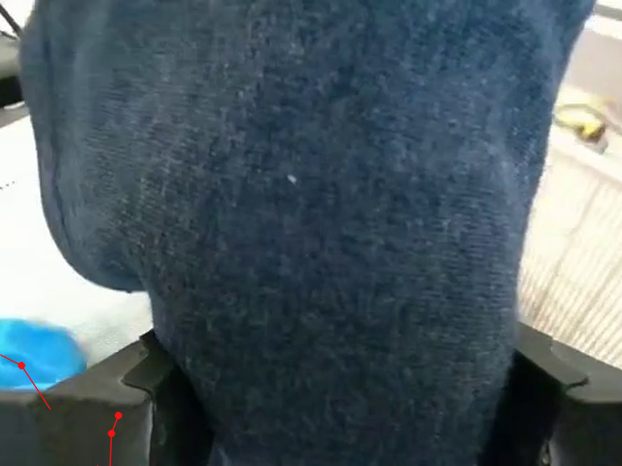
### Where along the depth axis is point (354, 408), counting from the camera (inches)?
approximately 2.7 in

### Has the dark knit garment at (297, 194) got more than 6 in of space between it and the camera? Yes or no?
no

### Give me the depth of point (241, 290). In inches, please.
approximately 2.5 in

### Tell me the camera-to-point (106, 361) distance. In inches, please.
approximately 2.6 in

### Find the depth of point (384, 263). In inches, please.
approximately 2.4 in

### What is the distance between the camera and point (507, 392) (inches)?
approximately 2.9 in

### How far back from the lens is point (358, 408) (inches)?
approximately 2.6 in

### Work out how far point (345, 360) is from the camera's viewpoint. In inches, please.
approximately 2.6 in

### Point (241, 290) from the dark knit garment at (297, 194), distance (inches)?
approximately 0.7 in

